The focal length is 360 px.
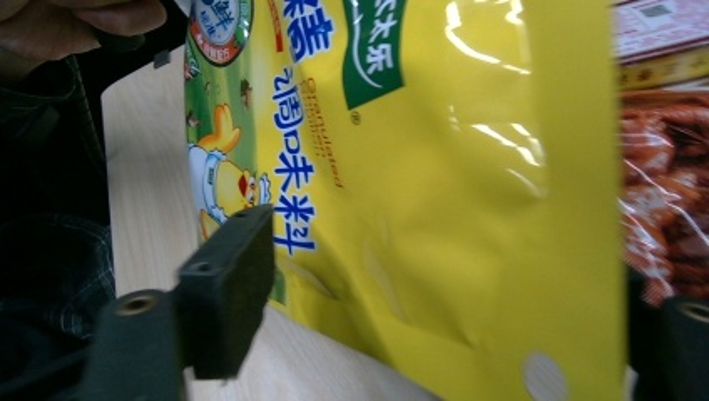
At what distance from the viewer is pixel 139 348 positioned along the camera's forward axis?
6.2cm

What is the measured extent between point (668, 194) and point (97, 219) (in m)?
0.433

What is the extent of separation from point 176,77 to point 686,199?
1.502 feet

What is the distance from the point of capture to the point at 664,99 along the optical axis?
181mm

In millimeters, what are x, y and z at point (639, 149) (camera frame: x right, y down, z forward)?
(131, -24, 165)

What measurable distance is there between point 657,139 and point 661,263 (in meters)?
0.063

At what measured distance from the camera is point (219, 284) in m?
0.075

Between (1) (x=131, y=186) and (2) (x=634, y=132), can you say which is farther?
(1) (x=131, y=186)

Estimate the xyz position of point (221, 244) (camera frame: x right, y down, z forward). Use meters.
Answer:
(-0.032, 0.010, 0.087)

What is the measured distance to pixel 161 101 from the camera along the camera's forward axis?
1.276 feet

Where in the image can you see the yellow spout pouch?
(435,167)

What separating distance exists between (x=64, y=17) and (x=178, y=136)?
13.6 cm

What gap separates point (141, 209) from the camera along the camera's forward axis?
0.275m

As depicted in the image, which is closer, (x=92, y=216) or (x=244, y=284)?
(x=244, y=284)

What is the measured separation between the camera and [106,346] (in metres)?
0.063

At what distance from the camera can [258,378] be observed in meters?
0.165

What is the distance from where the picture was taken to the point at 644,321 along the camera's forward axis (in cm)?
6.9

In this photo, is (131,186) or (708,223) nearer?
(708,223)
